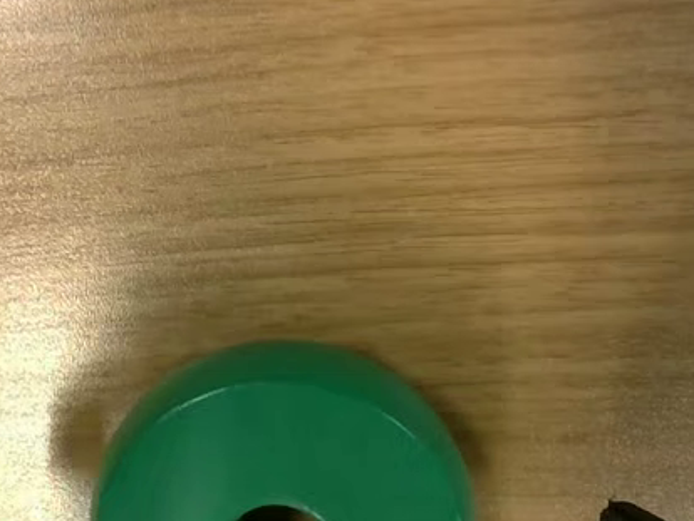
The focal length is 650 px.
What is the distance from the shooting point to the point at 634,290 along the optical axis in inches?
4.26

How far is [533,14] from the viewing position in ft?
0.337

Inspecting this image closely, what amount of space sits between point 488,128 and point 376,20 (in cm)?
2.4

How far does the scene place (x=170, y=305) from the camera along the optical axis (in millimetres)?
105

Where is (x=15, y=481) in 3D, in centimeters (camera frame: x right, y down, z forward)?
(-5.9, 3.9, 10.7)

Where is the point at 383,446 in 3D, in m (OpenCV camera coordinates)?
(0.005, 0.026, 0.089)

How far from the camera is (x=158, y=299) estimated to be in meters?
0.105

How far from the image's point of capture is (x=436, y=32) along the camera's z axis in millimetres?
102

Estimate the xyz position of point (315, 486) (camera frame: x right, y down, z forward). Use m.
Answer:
(-0.004, 0.031, 0.089)

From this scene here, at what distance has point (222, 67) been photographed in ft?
0.332

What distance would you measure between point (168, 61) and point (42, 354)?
0.173ft

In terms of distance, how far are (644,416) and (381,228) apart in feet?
0.175

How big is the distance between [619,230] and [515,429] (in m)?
0.036

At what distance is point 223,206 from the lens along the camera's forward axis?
104mm

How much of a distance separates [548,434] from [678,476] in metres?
0.023

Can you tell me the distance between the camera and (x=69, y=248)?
10.3 centimetres

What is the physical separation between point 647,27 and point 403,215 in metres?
0.045

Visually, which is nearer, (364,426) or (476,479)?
(364,426)

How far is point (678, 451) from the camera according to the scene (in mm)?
112

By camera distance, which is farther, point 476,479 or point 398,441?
point 476,479
